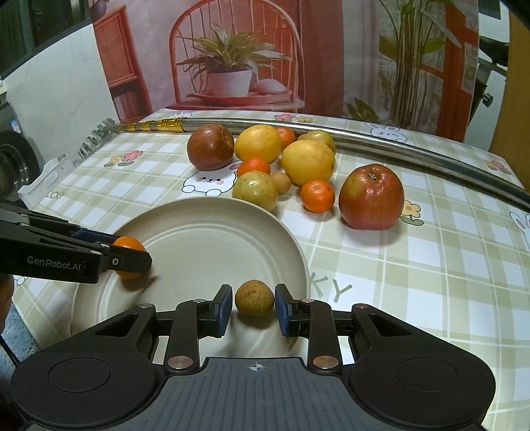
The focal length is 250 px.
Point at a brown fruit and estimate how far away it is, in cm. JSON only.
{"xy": [210, 146], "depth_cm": 29.7}
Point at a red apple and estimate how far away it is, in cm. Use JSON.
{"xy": [372, 195], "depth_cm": 19.5}
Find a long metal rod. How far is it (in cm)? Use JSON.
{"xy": [403, 154], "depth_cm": 29.3}
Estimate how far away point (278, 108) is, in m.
0.674
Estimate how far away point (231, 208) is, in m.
0.240
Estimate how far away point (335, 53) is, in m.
0.500
